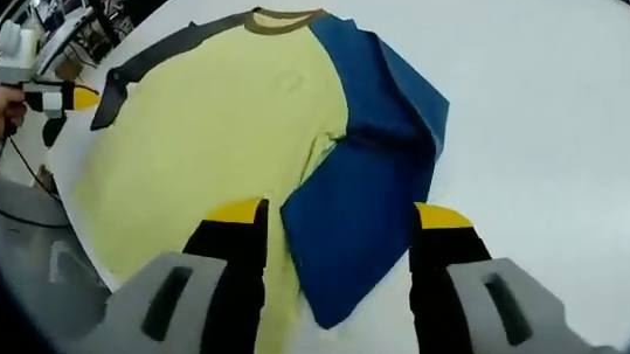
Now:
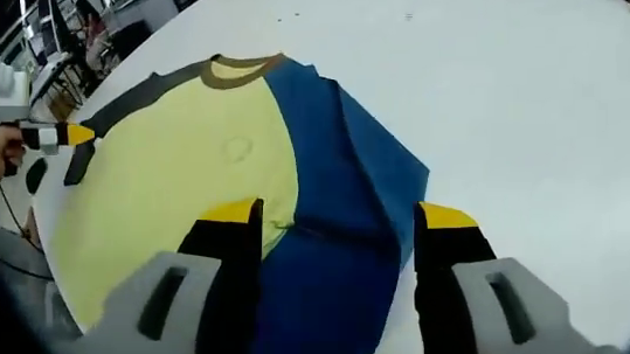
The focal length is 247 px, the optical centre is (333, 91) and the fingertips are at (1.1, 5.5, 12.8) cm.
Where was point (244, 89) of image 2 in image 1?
[290, 35]
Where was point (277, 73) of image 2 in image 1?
[321, 23]
